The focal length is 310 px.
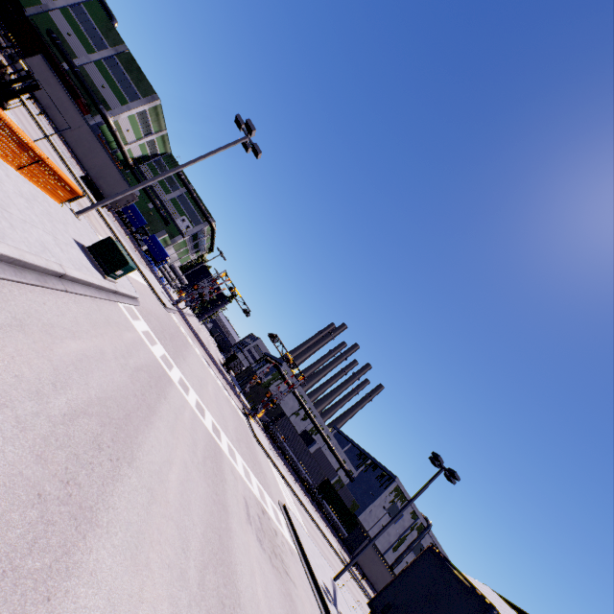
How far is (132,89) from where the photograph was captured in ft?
153

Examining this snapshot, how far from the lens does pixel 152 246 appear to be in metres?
46.1

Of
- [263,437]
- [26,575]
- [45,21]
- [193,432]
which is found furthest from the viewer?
[45,21]

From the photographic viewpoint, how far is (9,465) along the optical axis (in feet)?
11.2

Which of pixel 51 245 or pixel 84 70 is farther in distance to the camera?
pixel 84 70

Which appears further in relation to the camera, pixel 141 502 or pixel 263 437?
pixel 263 437

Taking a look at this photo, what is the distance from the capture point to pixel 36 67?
30.0m

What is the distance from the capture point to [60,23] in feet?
144

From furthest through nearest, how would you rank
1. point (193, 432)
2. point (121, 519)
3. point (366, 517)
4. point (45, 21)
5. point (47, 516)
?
point (366, 517) > point (45, 21) > point (193, 432) > point (121, 519) > point (47, 516)

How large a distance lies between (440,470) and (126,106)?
60260 millimetres

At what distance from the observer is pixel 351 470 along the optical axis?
2712 inches

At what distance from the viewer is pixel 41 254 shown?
750cm

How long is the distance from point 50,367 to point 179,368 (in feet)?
39.0

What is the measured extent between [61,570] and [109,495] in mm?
1536

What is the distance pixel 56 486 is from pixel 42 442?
0.64 m

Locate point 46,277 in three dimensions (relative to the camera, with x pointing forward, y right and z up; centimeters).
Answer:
(746, -633, 71)

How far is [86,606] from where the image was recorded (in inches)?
127

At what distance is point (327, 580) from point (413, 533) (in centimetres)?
6001

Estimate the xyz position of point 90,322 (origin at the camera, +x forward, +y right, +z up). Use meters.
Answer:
(8.54, -6.02, -0.44)

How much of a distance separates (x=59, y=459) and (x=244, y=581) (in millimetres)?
5643

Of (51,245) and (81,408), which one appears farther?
(51,245)

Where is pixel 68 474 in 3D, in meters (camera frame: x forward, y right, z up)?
(4.16, -3.23, -2.27)

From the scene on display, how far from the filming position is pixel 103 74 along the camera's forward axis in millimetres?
45344
